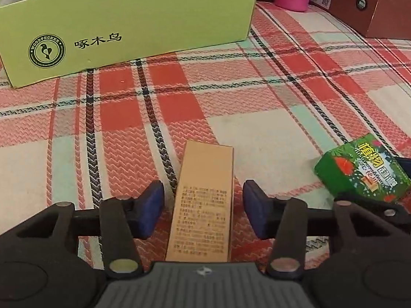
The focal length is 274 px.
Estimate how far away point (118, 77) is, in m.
0.249
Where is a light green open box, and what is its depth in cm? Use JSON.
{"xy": [134, 18], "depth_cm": 23.9}
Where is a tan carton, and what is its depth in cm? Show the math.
Location: (203, 201)
Endpoints: (175, 199), (232, 209)
Apparent size = √((232 - 175)² + (209 - 199)²) = 58 px
Real size ≈ 3.0 cm
Distance = focal length × real size / apparent size = 274 × 3.0 / 58 = 14.2 cm
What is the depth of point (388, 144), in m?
0.224
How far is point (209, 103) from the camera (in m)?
0.237
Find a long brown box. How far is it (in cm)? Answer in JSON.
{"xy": [380, 0], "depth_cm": 34.2}
